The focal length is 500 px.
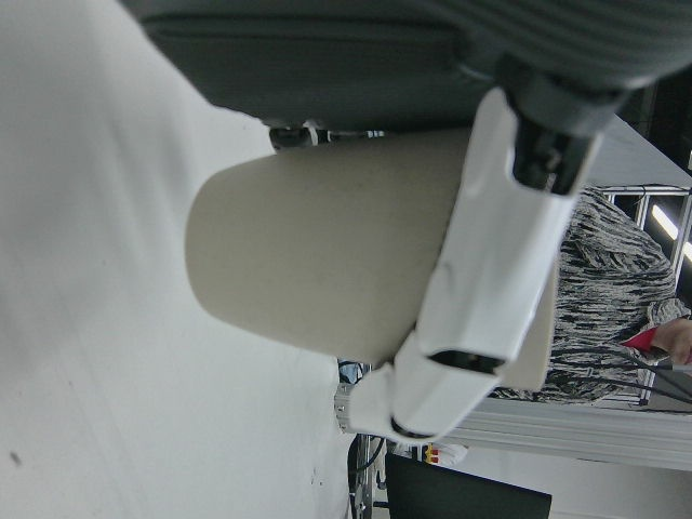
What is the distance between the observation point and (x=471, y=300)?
95 millimetres

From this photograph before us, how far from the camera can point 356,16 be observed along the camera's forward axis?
86mm

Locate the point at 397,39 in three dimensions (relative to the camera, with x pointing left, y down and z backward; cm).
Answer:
(-0.9, -3.8, -8.7)

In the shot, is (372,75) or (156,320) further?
(156,320)

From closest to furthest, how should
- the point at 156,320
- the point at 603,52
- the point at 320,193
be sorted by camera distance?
the point at 603,52 → the point at 320,193 → the point at 156,320

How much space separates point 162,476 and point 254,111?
267mm

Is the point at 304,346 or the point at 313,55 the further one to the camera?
the point at 304,346

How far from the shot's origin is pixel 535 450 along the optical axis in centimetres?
63.2

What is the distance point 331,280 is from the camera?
126 mm

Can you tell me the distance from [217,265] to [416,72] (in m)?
0.080

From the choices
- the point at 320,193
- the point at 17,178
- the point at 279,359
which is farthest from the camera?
the point at 279,359

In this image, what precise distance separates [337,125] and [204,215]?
50 millimetres

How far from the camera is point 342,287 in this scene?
0.411ft

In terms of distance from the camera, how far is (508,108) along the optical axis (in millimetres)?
85

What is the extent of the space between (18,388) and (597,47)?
0.232m

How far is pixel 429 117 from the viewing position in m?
0.113

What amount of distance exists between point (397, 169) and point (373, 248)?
0.021 meters

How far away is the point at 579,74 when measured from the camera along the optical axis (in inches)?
2.95

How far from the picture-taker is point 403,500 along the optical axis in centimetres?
98.7

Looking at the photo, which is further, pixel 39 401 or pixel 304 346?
pixel 39 401

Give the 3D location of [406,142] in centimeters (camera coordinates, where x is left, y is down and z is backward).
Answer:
(-1.5, -2.9, -12.8)

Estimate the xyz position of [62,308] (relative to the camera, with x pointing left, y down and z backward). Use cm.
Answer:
(12.9, 2.3, -22.5)

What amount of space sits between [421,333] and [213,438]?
0.304 m
